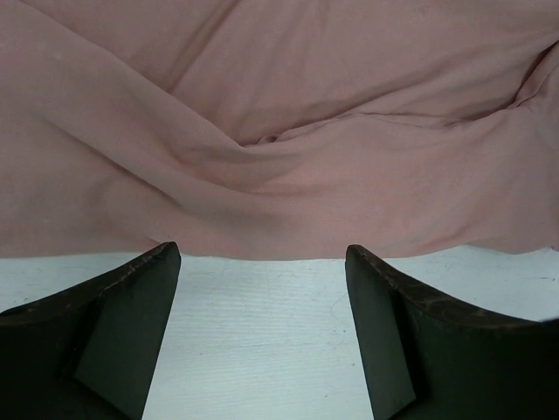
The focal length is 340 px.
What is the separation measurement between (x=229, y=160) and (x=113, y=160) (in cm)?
6.3

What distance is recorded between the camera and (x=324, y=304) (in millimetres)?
266

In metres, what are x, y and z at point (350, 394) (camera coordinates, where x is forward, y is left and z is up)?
(0.305, -0.070, -0.162)

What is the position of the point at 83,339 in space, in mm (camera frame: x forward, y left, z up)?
(77, 43, -29)

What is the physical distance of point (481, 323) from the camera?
0.211ft

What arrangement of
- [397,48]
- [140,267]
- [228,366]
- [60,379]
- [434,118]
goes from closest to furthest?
1. [60,379]
2. [140,267]
3. [397,48]
4. [434,118]
5. [228,366]

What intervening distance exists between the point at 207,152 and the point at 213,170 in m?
0.01

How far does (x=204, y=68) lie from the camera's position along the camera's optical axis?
0.623 feet

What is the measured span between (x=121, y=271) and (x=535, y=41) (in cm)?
28.8

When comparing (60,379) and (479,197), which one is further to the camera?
(479,197)

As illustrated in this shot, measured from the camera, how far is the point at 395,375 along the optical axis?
89mm

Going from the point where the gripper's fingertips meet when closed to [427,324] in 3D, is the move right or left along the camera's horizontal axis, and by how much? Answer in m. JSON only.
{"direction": "right", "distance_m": 0.037}

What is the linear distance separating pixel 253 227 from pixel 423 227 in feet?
0.40

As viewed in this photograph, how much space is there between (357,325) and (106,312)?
0.09 metres

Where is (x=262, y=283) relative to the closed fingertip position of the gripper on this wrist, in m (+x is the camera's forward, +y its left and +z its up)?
(0.097, 0.002, -0.034)

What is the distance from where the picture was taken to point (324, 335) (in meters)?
0.28

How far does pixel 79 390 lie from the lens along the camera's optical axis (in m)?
0.08

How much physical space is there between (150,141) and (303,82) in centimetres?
9.6

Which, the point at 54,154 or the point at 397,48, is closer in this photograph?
the point at 54,154

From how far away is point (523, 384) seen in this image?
48mm

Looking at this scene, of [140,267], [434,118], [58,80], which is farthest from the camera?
[434,118]

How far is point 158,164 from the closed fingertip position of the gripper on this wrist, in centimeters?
7.9

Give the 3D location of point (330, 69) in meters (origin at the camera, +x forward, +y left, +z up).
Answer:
(0.207, -0.035, 0.087)

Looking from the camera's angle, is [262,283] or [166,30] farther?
[262,283]

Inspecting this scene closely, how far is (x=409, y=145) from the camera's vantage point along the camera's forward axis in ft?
0.77

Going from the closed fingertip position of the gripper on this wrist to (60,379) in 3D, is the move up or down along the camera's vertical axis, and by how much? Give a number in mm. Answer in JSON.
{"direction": "down", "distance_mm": 17}

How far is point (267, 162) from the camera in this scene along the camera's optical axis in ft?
0.69
